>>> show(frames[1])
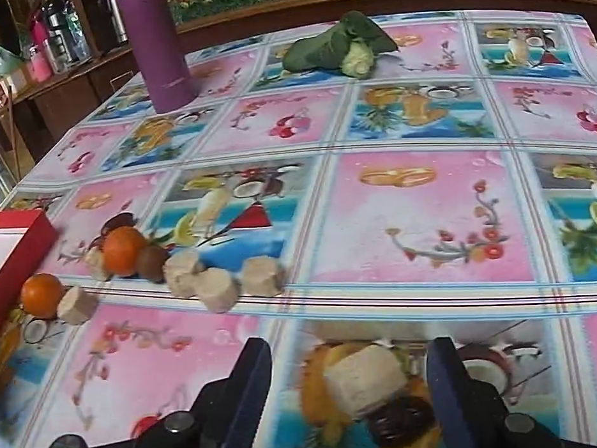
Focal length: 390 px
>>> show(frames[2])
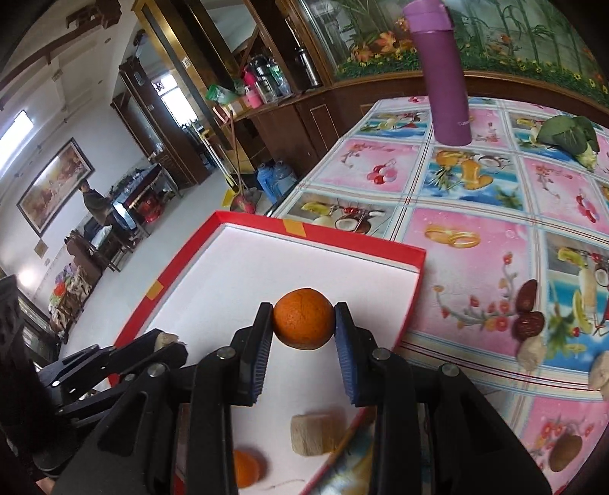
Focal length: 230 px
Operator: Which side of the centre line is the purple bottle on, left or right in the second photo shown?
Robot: right
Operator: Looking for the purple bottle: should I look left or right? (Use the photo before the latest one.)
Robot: left
